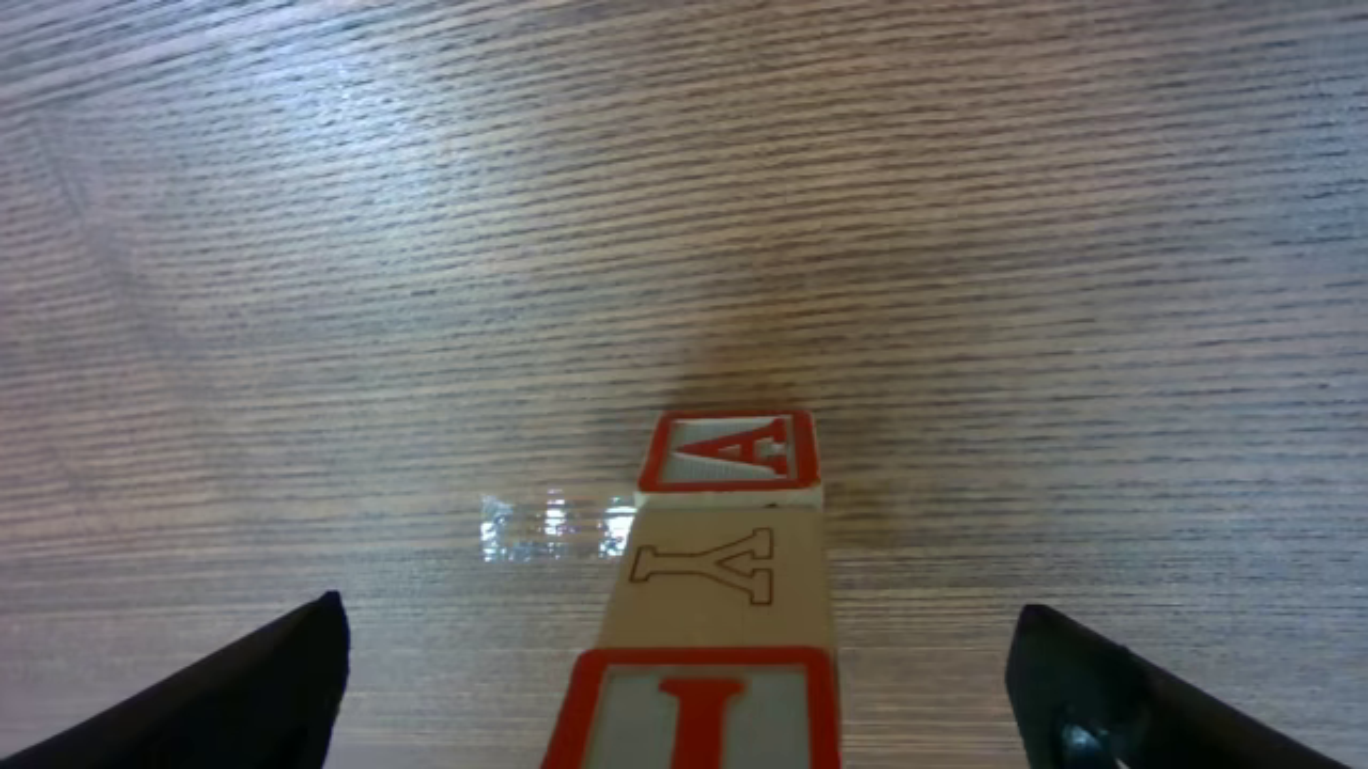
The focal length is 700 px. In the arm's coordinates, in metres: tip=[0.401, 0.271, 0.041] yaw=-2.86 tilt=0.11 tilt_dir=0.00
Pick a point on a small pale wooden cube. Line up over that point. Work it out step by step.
Small pale wooden cube: at (723, 586)
Where the gripper would land: (704, 456)
Offset right in the image ≈ 0.005 m
Offset up in the image ≈ 0.008 m (measured parallel to the ground, though from here the point appears below the landing spot)
Image right, in the arm's axes = (cos(yaw), sin(yaw)) = (cos(-2.86), sin(-2.86)) = (-0.961, -0.278)
Image up, in the arm's axes = (-sin(yaw), cos(yaw)) = (0.278, -0.961)
Move = offset right × image right + offset up × image up = 0.005 × (-0.961, -0.278) + 0.008 × (0.278, -0.961) = (-0.003, -0.009) m
New position = tip + move = (0.401, 0.271) + (-0.003, -0.009) = (0.398, 0.262) m
Distance to move = √((-0.003)² + (-0.009)²) = 0.009 m
Lined up to begin with (within 0.02 m)? 0.009 < 0.02, so yes
